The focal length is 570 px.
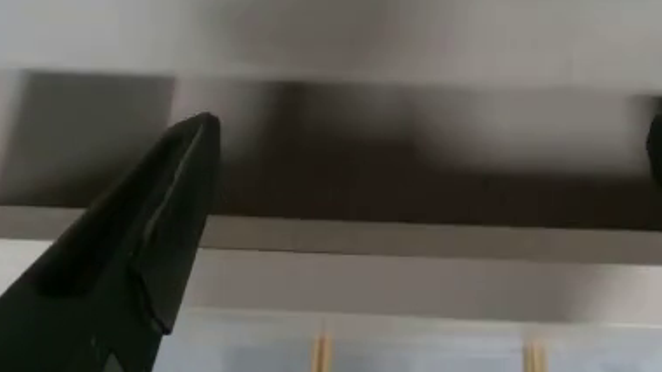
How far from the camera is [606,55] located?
0.16m

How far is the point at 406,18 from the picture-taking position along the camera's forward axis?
15.0 cm

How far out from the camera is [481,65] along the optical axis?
0.560ft

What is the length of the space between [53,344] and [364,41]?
11.5 cm

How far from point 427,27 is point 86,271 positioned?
10.6cm

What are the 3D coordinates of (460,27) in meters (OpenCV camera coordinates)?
(0.036, -0.044, 0.152)

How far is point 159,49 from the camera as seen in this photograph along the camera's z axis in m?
0.17

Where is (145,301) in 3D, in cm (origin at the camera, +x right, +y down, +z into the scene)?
(-2.8, 1.8, 9.5)

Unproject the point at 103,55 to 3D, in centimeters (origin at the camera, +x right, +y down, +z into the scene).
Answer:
(-6.7, -4.0, 17.7)

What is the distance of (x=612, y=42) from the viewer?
0.15 meters

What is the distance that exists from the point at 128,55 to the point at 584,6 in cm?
13.1

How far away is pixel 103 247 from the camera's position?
0.298 ft

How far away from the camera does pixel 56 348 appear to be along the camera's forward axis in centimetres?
7.3

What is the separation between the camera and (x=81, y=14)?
15.9 cm

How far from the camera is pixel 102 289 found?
0.08m

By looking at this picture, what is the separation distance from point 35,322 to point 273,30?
10.4 cm

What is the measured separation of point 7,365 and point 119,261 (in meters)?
0.02
